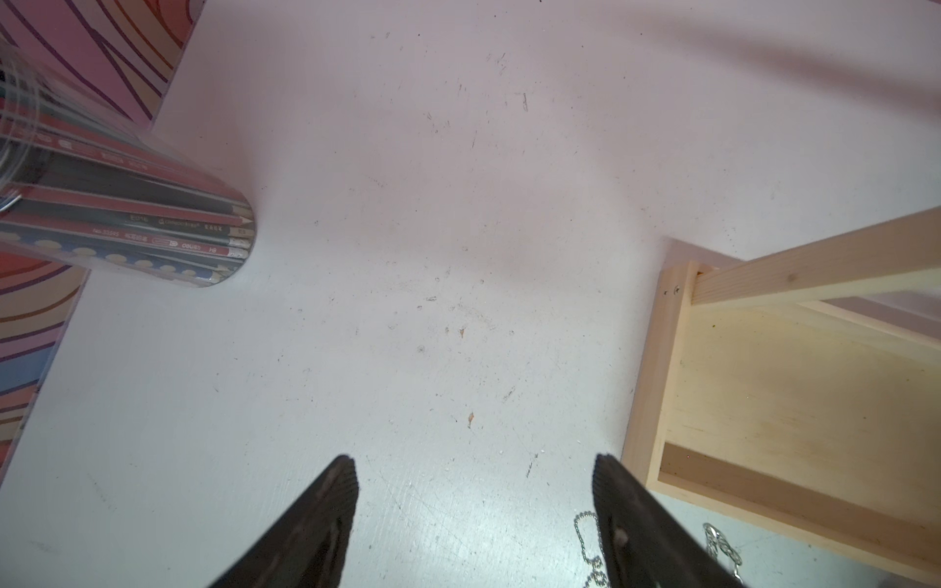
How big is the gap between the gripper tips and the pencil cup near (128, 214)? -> About 0.225 m.
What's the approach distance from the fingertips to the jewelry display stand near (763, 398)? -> About 0.131 m.
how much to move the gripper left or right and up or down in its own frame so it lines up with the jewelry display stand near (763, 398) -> 0.229 m right; 0.099 m down.
